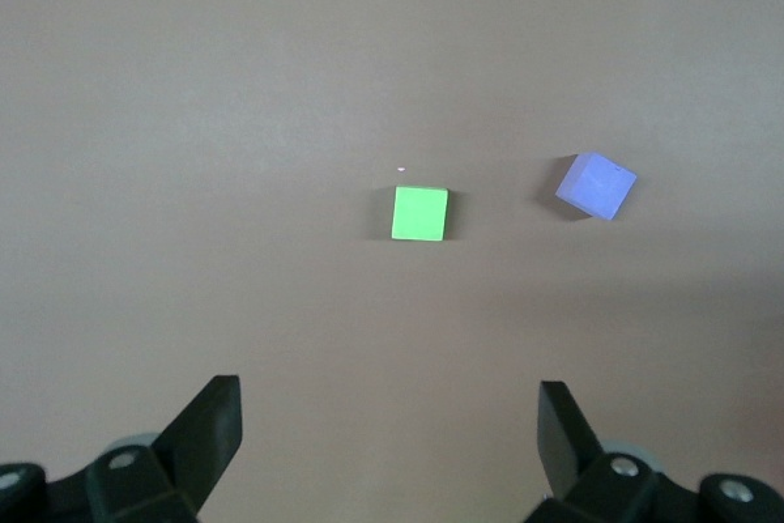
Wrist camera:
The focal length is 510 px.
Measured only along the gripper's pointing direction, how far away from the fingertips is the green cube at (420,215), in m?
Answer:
0.43 m forward.
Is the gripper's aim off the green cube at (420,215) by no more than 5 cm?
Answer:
yes
